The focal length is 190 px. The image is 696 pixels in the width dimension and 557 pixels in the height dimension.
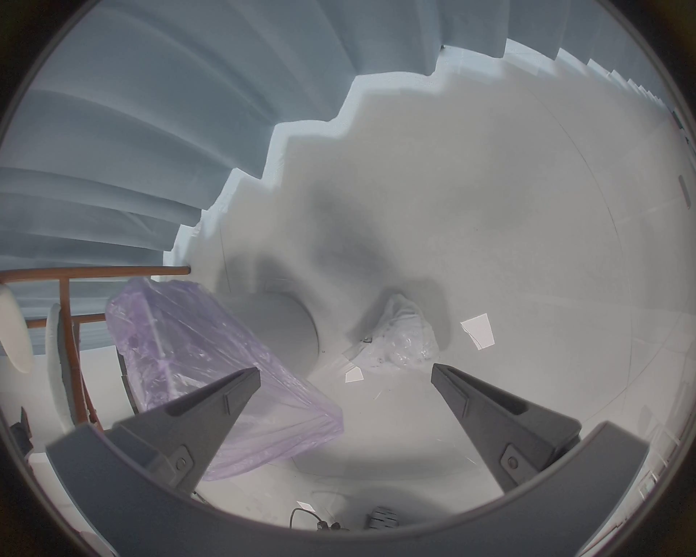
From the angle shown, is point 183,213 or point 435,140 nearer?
point 435,140

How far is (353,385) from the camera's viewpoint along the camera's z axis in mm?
299

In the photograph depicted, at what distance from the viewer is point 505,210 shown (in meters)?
0.216

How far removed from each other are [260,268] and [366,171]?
281 mm

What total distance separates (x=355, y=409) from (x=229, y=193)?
583 millimetres

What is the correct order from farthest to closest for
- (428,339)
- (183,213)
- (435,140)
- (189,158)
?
(183,213) → (189,158) → (435,140) → (428,339)

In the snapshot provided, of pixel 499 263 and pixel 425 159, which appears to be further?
pixel 425 159

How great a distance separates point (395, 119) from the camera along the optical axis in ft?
0.895

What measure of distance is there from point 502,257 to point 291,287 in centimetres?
35.4

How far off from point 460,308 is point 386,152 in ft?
0.912

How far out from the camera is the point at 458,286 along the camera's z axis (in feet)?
0.802

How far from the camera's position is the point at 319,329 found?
1.054 ft

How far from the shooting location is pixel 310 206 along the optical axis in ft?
1.092

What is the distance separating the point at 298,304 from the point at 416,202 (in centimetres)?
25.8

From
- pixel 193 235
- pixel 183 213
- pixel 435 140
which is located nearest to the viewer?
pixel 435 140

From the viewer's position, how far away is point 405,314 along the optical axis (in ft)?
0.698

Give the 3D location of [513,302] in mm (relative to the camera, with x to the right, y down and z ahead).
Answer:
(241, 34, 214)

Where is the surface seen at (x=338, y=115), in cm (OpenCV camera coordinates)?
(-1.8, -34.0, 31.3)

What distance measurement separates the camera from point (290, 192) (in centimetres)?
35.2

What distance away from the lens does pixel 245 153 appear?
0.954ft

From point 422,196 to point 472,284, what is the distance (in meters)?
0.151

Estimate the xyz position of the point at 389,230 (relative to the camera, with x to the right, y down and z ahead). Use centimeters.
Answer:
(6.5, -7.5, 28.1)

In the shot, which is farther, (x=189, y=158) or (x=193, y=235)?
(x=193, y=235)
